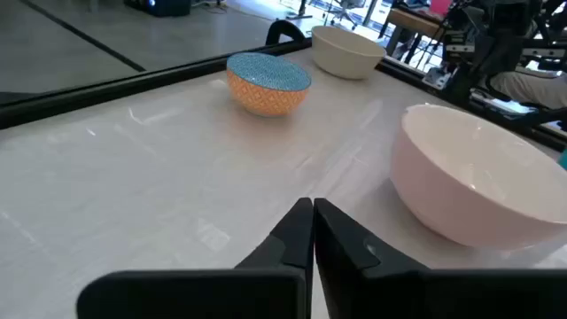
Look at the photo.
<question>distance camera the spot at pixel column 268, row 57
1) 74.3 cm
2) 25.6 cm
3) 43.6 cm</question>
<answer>3</answer>
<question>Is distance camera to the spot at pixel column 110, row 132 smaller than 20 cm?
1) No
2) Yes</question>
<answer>1</answer>
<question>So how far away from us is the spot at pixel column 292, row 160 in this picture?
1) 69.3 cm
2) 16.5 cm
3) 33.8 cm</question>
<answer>3</answer>
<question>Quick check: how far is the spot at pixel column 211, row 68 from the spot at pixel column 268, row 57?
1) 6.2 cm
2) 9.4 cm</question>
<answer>2</answer>
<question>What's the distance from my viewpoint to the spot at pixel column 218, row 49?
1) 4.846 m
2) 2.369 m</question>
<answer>2</answer>
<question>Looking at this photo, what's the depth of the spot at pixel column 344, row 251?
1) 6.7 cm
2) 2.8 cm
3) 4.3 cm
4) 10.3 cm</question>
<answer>1</answer>
